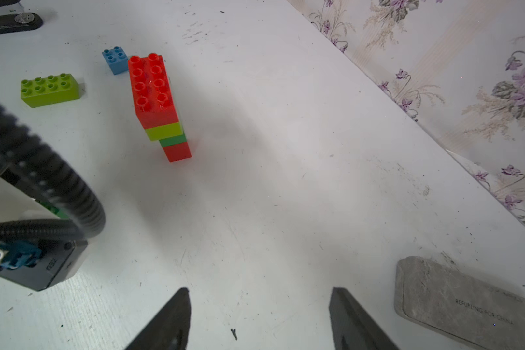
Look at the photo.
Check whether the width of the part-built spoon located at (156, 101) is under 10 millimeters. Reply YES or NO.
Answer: NO
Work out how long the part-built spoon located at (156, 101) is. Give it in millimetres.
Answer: 130 millimeters
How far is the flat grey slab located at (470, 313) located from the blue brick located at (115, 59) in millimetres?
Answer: 590 millimeters
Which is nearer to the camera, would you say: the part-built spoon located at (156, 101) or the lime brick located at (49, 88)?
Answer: the part-built spoon
